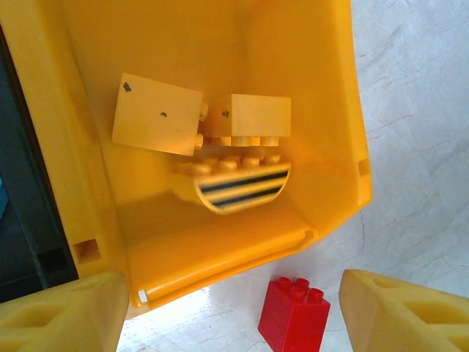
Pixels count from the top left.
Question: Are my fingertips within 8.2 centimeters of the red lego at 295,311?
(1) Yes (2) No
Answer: (2)

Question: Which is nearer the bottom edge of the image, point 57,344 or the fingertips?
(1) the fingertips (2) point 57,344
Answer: (2)

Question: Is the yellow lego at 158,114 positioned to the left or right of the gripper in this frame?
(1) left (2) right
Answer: (1)

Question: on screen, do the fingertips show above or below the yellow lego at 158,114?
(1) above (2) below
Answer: (2)

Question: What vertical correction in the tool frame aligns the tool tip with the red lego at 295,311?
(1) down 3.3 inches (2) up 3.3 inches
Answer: (1)

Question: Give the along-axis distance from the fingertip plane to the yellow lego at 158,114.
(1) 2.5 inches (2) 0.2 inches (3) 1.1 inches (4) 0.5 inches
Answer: (1)

